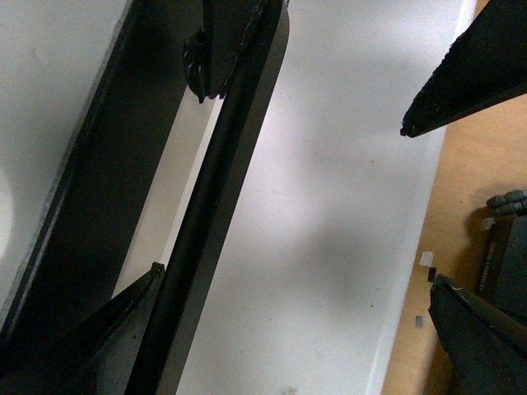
[request] What's the planar correction from the current tool axis to the handle at pixel 223,190, in centimeters?
[reply] 1.9 centimeters left, then 2.8 centimeters up
[request] How far from the camera would you say the handle at pixel 223,190 is, in centimeters?
[reply] 8.7 centimeters
